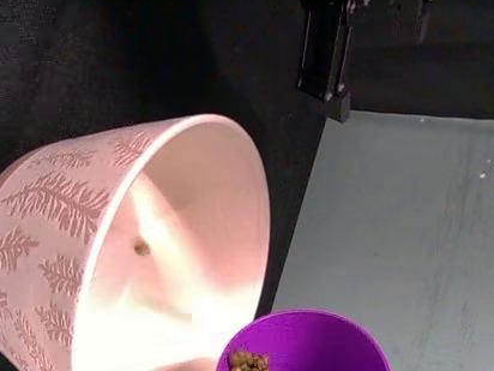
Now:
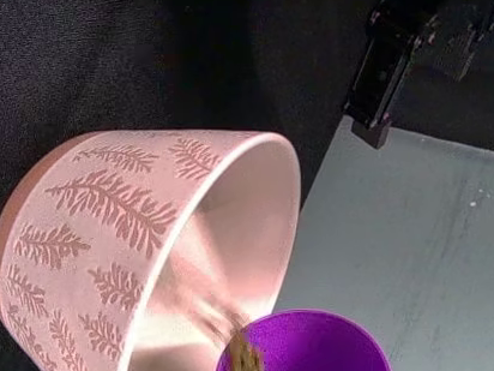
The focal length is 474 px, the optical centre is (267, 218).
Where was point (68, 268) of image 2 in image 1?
[22, 267]
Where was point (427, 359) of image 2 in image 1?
[458, 339]
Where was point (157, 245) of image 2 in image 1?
[93, 229]
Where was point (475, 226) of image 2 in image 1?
[488, 198]
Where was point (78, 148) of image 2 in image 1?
[32, 158]
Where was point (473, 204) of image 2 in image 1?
[482, 176]
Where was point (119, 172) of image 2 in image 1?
[63, 171]
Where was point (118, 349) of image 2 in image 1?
[68, 334]
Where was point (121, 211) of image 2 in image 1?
[63, 205]
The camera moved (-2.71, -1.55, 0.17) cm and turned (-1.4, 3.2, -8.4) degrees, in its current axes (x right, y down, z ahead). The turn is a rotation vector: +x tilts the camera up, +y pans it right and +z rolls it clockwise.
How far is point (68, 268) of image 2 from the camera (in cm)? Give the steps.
Match in image 1: (22, 267)
Lens distortion: small
Without the rotation = (22, 267) rotated by (1.4, -3.2, 8.4) degrees = (-16, 217)
Shift in x = -16 − 68 = -84 px
Pixels from centre = -16 − 267 = -283 px
Depth = (focal length × move right − pixels from centre × move ahead) ÷ shift = (474 × (-2.71) − (-283) × 0.17) ÷ (-84) = (-1284.54 − (-48.11)) ÷ (-84) = -1236.43 ÷ (-84) = 14.7 cm
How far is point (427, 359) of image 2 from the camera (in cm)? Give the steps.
Match in image 1: (458, 339)
Lens distortion: small
Without the rotation = (458, 339) rotated by (1.4, -3.2, 8.4) degrees = (409, 348)
Shift in x = 409 − 427 = -18 px
Pixels from centre = 409 − 267 = 142 px
Depth = (focal length × move right − pixels from centre × move ahead) ÷ shift = (474 × (-2.71) − 142 × 0.17) ÷ (-18) = (-1284.54 − 24.14) ÷ (-18) = -1308.68 ÷ (-18) = 72.7 cm
